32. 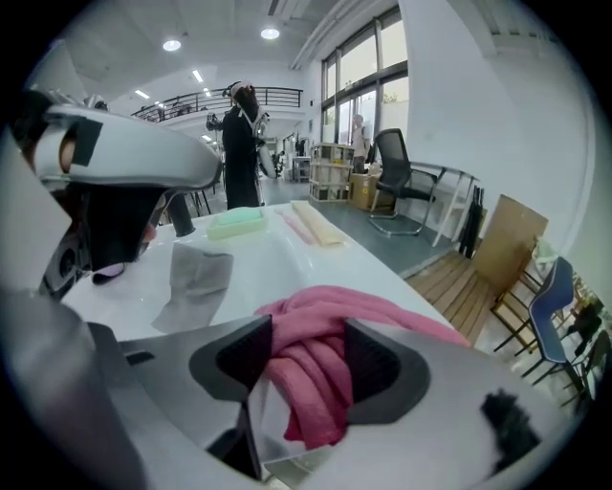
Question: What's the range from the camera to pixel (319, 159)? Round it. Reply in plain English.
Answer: Roughly 189 cm from the viewpoint.

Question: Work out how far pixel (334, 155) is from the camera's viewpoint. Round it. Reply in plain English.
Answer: I'd estimate 188 cm.

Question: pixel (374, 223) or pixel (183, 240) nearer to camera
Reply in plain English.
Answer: Closer: pixel (183, 240)

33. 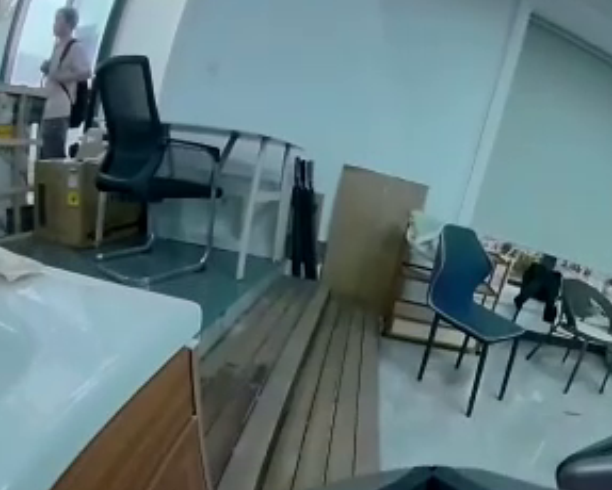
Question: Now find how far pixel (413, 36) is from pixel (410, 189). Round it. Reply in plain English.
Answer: Around 105 cm, point to point.

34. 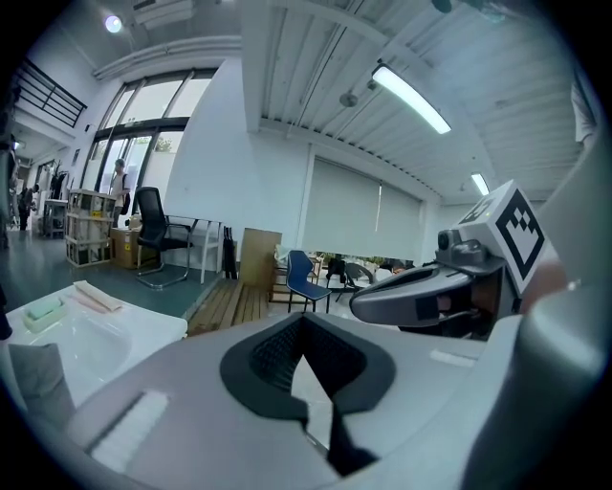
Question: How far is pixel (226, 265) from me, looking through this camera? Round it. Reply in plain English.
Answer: It's about 203 cm away.

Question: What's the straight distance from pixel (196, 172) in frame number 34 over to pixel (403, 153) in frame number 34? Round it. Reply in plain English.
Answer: It's about 373 cm.

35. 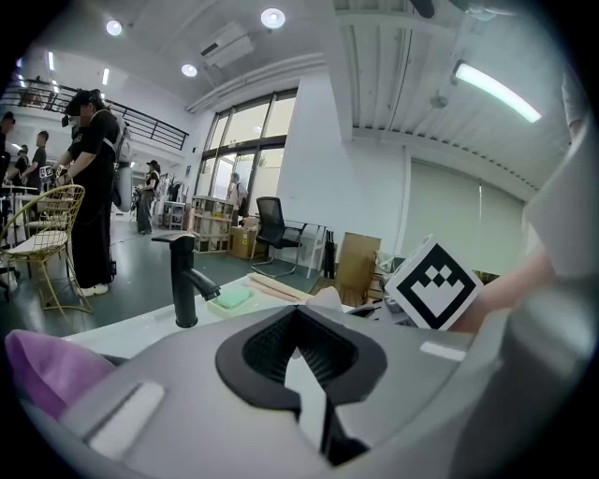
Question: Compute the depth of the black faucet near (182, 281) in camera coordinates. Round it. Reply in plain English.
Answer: The depth is 19 cm.

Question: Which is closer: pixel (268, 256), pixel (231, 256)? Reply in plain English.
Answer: That would be pixel (231, 256).

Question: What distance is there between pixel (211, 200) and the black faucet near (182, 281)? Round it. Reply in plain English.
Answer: Roughly 213 cm in a straight line.

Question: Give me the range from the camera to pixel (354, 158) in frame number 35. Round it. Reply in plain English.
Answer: That's 218 cm.

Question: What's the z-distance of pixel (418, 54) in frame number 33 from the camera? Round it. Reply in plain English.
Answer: 200 cm.

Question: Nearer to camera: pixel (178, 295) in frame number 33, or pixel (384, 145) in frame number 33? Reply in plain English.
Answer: Pixel (178, 295) in frame number 33 is nearer.

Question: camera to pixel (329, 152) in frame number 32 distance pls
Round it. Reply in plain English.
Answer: It's 184 cm away.

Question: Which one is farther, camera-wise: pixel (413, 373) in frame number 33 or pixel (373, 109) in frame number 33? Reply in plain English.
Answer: Pixel (373, 109) in frame number 33 is deeper.

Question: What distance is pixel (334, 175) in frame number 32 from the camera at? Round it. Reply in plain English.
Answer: Roughly 205 cm.

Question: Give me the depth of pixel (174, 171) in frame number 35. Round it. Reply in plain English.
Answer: Approximately 400 cm.

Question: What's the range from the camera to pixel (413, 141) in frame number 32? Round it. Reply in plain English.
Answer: Maybe 151 cm.

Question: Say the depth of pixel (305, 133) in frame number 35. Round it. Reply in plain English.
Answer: Its depth is about 246 cm.

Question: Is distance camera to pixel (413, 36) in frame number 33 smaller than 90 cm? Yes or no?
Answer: No.

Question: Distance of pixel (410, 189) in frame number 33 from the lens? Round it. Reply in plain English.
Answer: I'd estimate 214 cm.

